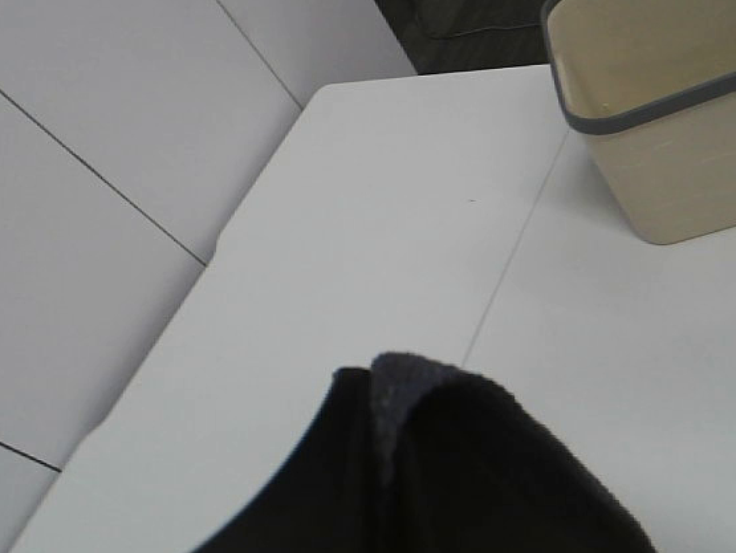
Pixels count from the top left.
Which of pixel [378, 314] and the towel at pixel [482, 512] is at the front, depth-wise? If something is missing from the image, reply 'None'. -> the towel at pixel [482, 512]
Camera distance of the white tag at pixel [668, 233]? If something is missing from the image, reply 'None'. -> None
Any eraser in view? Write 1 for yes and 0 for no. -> 0
